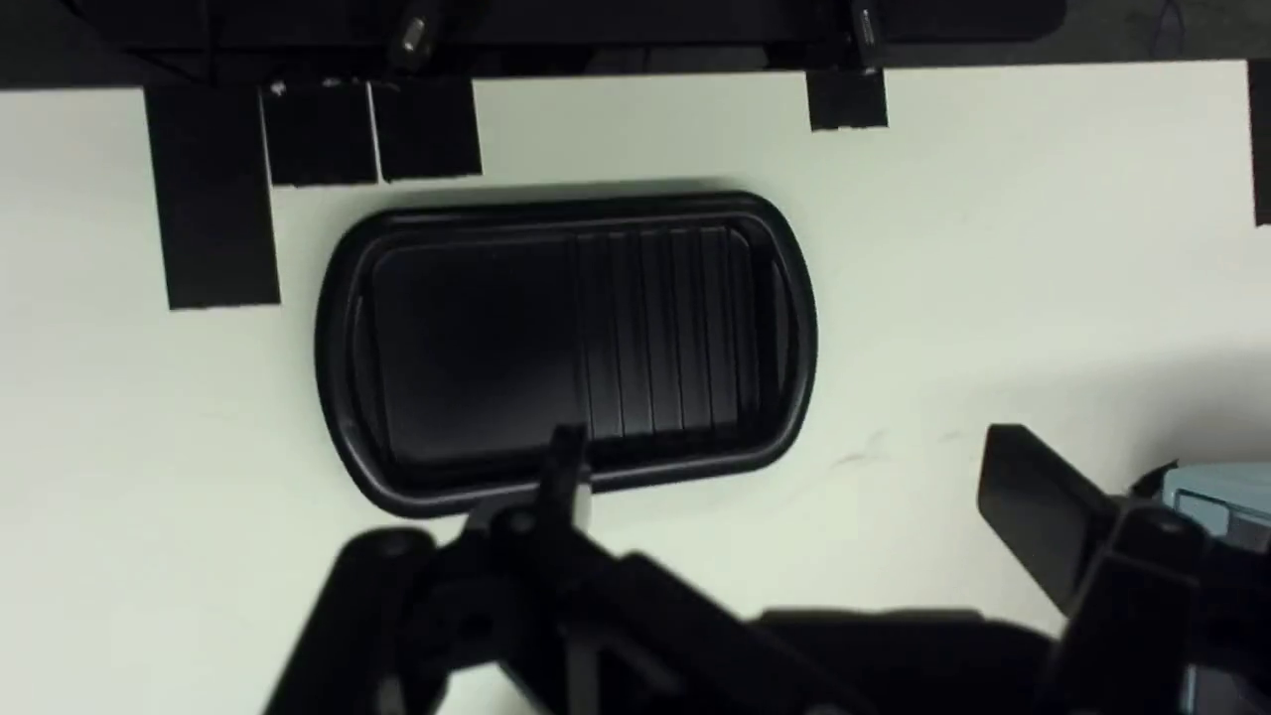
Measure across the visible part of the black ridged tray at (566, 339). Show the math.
Actual size ≈ 26.8 cm
Edges: (316, 369), (816, 335)
Size in the image = sqrt((816 - 316)^2 + (369 - 335)^2) = 501 px
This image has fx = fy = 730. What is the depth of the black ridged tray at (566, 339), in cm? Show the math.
Depth = focal length * actual size / size in the image = 730 * 26.8 / 501 = 39.0 cm
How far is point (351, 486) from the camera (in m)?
0.389
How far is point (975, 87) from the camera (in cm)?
45.8
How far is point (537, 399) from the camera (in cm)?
40.2
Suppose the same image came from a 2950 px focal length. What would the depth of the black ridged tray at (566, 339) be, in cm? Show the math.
Depth = focal length * actual size / size in the image = 2950 * 26.8 / 501 = 157.8 cm
